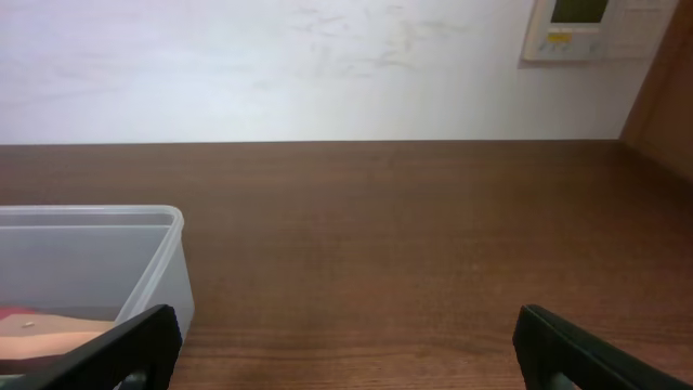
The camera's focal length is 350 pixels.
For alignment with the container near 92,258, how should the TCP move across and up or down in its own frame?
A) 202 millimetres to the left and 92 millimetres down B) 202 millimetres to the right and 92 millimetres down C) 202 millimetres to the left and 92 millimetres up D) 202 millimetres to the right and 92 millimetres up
A
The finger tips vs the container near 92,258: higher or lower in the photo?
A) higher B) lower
B
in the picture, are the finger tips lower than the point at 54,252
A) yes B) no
A
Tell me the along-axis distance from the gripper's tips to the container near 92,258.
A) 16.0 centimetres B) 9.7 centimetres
A
